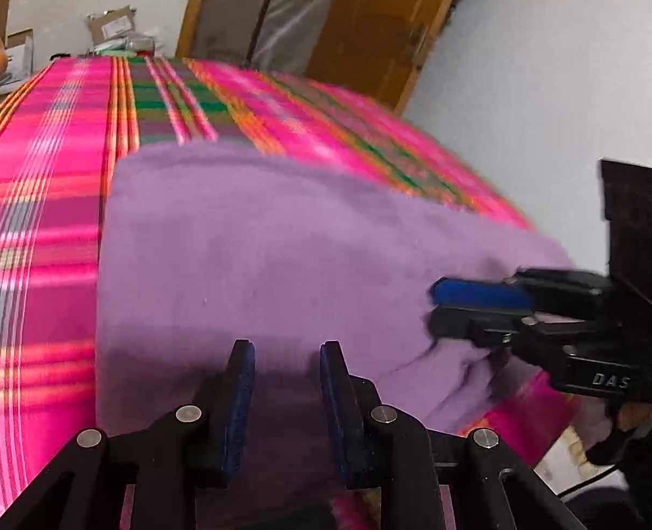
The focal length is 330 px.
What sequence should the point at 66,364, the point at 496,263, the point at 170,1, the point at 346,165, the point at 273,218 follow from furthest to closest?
the point at 170,1
the point at 346,165
the point at 496,263
the point at 273,218
the point at 66,364

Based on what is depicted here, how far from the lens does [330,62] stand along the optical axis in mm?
1589

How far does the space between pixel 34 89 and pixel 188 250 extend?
0.39 m

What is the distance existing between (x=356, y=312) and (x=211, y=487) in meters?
0.11

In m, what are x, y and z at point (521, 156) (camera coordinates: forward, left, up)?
(0.988, -0.695, 0.373)

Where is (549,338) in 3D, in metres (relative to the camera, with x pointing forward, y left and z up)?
(0.122, -0.100, -0.032)

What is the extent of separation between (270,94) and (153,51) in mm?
1115

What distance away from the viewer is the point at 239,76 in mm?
519

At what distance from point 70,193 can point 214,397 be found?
0.17m

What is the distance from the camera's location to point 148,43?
3.431 ft

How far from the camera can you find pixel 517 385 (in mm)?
182

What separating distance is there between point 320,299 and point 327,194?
0.09 metres

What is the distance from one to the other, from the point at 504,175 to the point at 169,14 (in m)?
1.60

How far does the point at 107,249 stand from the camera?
12.9 centimetres

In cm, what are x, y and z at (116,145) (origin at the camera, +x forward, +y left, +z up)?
(22.2, 16.9, 9.9)

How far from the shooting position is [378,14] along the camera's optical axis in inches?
47.02

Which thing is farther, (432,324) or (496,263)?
(496,263)

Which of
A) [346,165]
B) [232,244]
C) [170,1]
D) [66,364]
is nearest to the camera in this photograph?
[66,364]

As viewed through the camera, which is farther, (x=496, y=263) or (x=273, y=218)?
(x=496, y=263)

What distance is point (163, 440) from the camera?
62mm

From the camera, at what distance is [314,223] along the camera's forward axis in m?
0.19

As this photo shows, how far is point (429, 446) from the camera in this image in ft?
0.22

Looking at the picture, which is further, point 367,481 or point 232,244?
point 232,244
